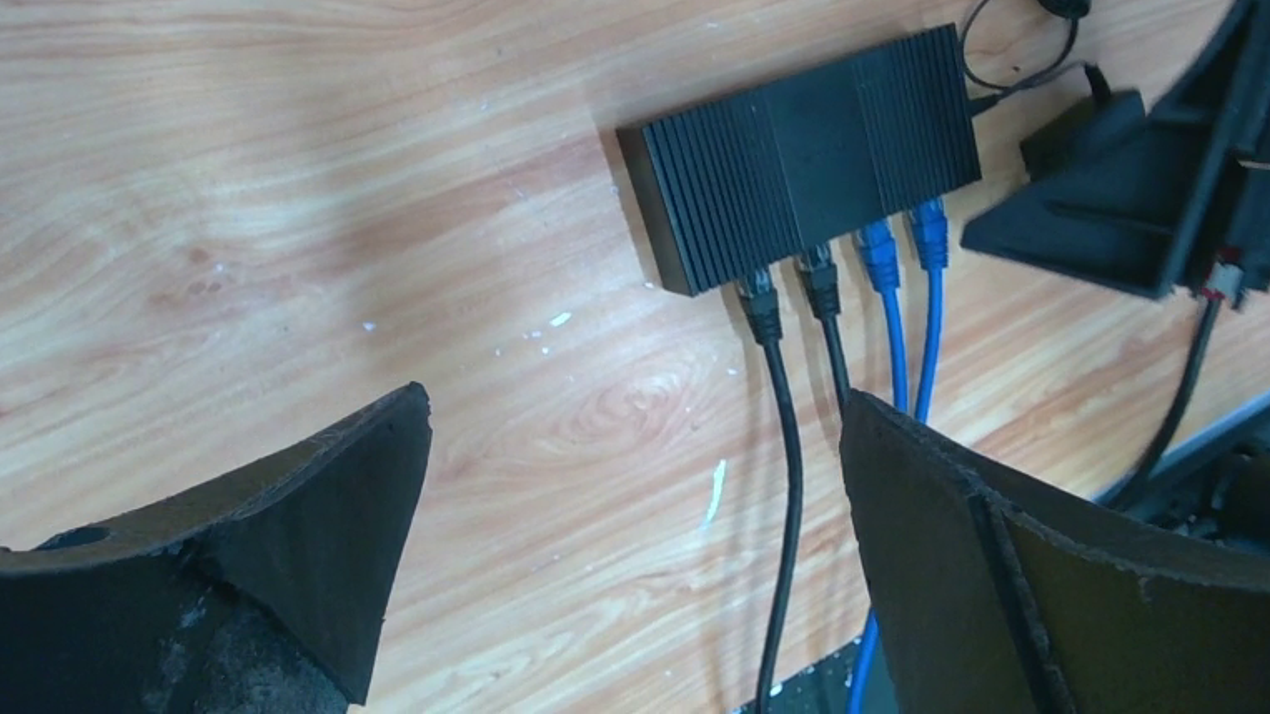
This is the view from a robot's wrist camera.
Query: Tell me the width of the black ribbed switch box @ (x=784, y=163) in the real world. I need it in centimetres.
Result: 6.3cm
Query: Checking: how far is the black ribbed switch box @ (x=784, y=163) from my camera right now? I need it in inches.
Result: 10.6in
